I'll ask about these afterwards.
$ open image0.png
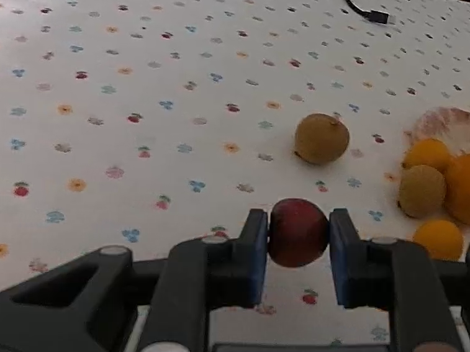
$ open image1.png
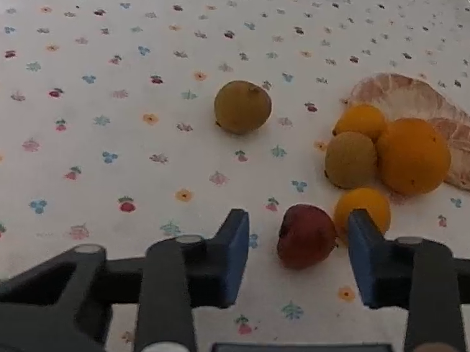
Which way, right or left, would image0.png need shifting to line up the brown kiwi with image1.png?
left
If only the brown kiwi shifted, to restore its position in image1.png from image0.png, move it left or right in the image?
left
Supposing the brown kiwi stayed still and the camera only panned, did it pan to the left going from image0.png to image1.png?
no
